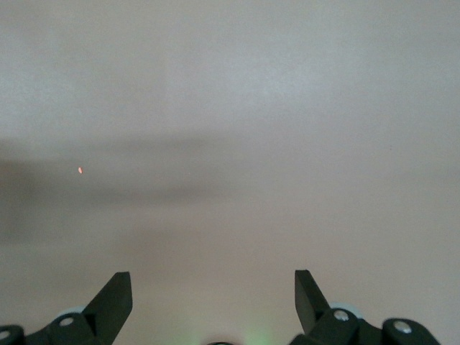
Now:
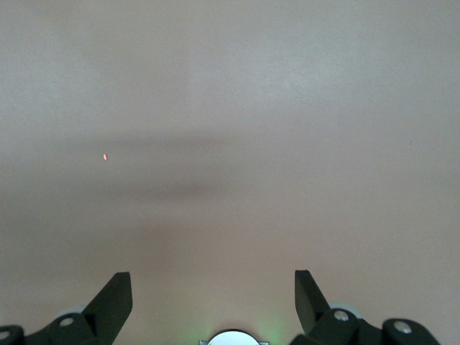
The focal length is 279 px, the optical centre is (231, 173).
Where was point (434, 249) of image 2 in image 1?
[418, 253]
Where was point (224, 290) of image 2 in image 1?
[209, 303]
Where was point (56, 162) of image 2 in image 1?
[28, 177]
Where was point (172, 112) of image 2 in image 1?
[148, 122]
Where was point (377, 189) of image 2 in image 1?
[360, 195]
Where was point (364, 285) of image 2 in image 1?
[350, 292]
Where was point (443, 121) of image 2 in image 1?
[422, 125]
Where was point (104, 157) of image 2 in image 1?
[79, 170]
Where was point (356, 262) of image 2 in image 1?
[341, 269]
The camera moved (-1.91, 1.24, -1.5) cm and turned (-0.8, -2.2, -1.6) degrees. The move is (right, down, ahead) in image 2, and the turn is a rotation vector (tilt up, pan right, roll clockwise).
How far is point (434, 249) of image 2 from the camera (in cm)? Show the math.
Match in image 1: (418, 253)
Lens distortion: small
With the camera's turn undone = (418, 253) rotated by (0.8, 2.2, 1.6) degrees = (431, 256)
Disparity in y = 256 − 249 = 7 px, too small to triangulate
Depth by eye ≈ 64.9 cm
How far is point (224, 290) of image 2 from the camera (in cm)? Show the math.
Match in image 1: (209, 303)
Lens distortion: small
With the camera's turn undone = (209, 303) rotated by (0.8, 2.2, 1.6) degrees = (216, 297)
Disparity in x = 216 − 224 = -8 px, too small to triangulate
Depth by eye ≈ 69.4 cm
